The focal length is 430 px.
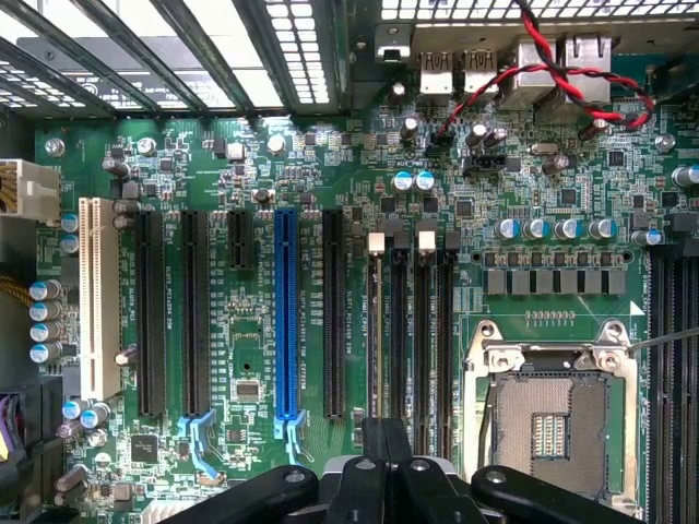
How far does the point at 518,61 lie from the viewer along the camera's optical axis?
161 mm

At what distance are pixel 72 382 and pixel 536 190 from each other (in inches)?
8.85

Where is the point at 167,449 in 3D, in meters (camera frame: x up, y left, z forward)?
(-0.083, 0.082, 0.194)

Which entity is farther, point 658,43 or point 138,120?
point 138,120

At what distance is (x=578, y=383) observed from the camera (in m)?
0.188

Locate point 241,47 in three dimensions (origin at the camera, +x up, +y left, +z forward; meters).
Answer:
(0.069, 0.033, 0.133)

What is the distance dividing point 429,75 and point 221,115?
9.2cm

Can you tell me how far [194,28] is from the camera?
12.1 cm

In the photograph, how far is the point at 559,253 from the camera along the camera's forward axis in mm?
188

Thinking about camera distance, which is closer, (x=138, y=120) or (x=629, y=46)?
(x=629, y=46)

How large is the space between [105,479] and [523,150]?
0.241 m

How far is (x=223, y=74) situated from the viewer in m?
0.150

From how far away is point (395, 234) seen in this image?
17.4cm

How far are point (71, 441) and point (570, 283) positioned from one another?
23.4 centimetres

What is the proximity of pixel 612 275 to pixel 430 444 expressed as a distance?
108 millimetres

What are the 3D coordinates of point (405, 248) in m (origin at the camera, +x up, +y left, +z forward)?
(0.007, -0.023, 0.173)

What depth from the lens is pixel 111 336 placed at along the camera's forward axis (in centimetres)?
18.6

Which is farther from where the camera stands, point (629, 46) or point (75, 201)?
point (75, 201)

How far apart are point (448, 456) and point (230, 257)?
0.129 metres

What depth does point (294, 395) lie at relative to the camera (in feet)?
0.612

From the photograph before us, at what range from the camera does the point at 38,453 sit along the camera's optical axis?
0.578ft
